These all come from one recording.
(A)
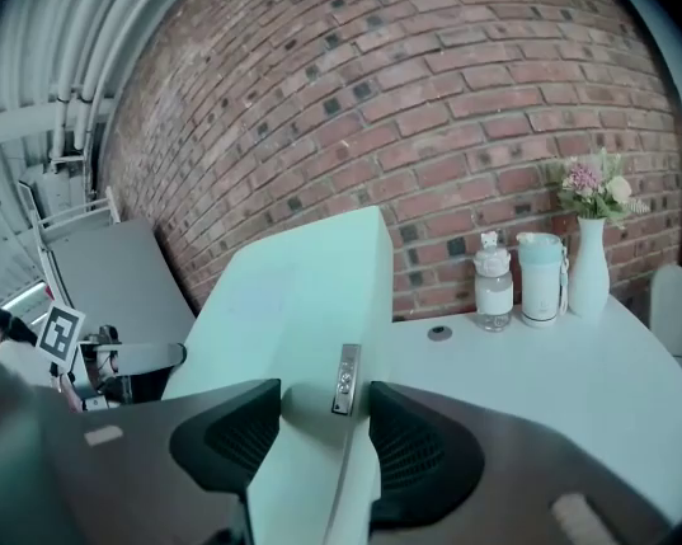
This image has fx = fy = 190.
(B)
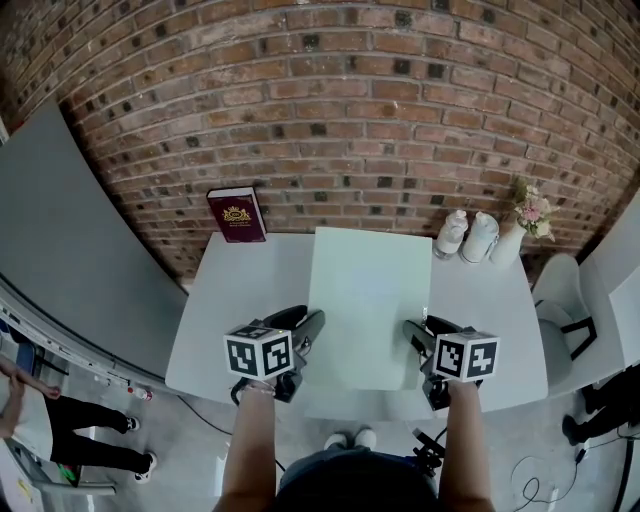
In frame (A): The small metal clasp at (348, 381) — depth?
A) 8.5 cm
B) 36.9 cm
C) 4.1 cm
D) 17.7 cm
A
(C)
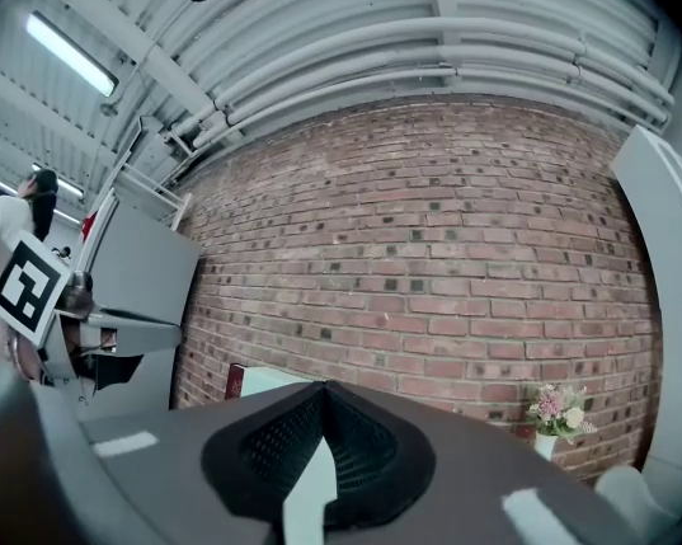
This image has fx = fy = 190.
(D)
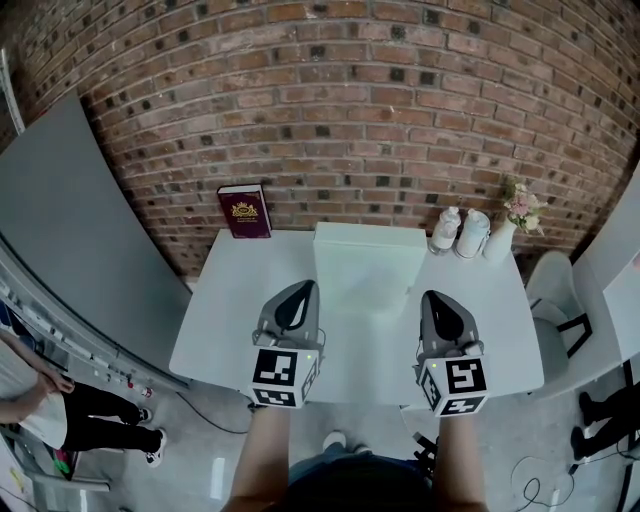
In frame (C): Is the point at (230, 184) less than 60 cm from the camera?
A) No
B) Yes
A
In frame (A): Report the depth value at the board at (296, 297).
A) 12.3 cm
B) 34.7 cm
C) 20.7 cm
A
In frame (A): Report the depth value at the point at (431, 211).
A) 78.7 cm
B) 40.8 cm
B
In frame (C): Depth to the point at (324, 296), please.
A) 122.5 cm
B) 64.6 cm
B
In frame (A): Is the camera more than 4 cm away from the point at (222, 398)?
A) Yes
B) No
A
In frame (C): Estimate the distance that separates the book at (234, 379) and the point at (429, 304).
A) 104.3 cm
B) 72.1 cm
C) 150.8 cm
B
